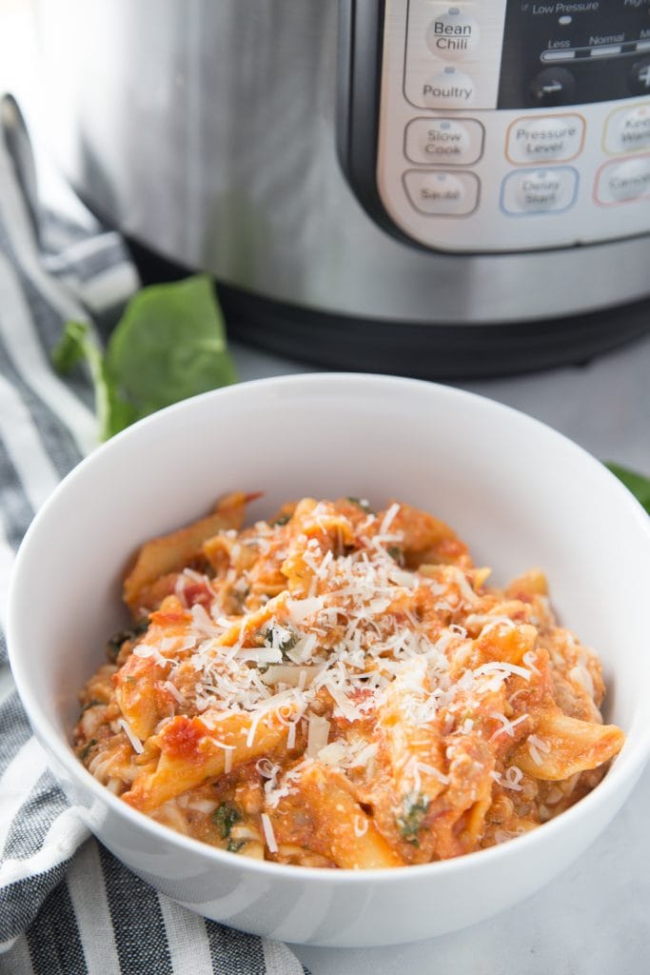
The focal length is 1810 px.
The maximum extent of the oval button at (444, 140) is roughly 23 millimetres.
